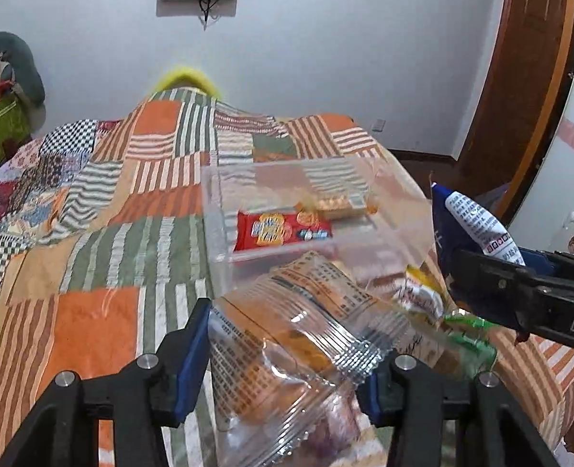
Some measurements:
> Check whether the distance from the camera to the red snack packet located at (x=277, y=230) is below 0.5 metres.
yes
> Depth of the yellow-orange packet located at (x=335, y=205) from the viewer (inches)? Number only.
15.1
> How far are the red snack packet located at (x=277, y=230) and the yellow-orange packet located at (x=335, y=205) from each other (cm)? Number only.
9.5
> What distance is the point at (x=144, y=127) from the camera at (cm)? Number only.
65.7
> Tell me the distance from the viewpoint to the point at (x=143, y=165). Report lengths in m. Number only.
0.588
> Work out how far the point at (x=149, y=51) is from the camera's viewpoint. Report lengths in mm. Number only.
1190
